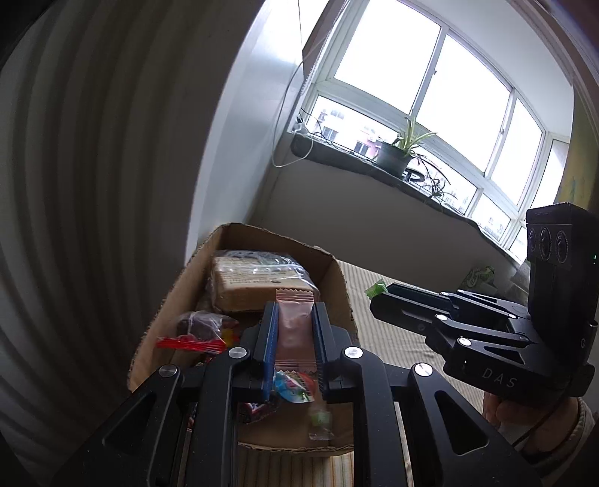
Relative to the camera, the pink snack packet seen at [294, 326] sits at a depth of 10.4 centimeters.
Comparing how far the wrapped bread loaf seen at [258, 281] and the surface at [452, 244] are from the camera, the farther is the surface at [452, 244].
The cardboard box seen at [341, 285] appears at a camera distance of 27.0 centimeters.
The potted plant seen at [397, 154] lies at roughly 77.3 centimeters from the camera.
